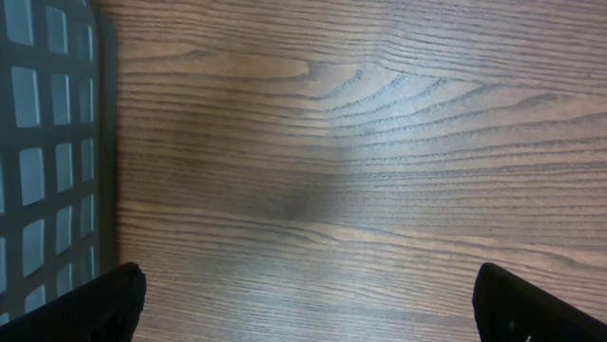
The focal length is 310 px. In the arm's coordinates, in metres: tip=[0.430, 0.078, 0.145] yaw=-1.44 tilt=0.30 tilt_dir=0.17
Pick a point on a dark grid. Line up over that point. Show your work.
Dark grid: pixel (32, 57)
Where the gripper would land: (306, 183)
Error right in the image ≈ -0.124 m
Error up in the image ≈ 0.077 m
Image right, in the arm's axes = (cos(yaw), sin(yaw)) = (cos(-1.44), sin(-1.44)) = (0.130, -0.991)
Image up, in the arm's axes = (-sin(yaw), cos(yaw)) = (0.991, 0.130)
Move = error right × image right + error up × image up = -0.124 × (0.130, -0.991) + 0.077 × (0.991, 0.130) = (0.060, 0.133) m
Target = tip + move = (0.430, 0.078) + (0.060, 0.133) = (0.490, 0.211) m
Distance to move = √(0.060² + 0.133²) = 0.146 m
Lined up already (within 0.02 m)? 0.146 ≥ 0.02, so no
